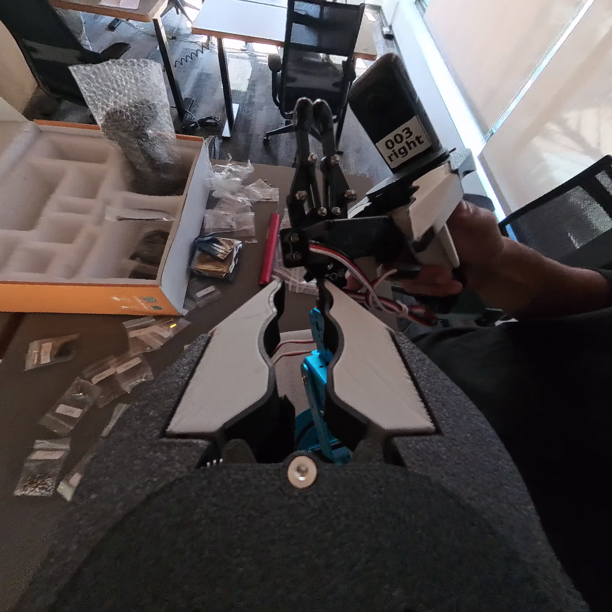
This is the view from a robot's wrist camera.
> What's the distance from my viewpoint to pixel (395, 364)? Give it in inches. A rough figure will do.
About 3 inches.
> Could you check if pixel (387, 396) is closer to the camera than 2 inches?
no
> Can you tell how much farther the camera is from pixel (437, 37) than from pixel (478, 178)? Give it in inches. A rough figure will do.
29 inches behind.
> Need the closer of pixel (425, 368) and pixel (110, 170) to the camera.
That's pixel (425, 368).
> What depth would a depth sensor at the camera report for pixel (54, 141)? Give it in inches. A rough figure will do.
Roughly 18 inches.
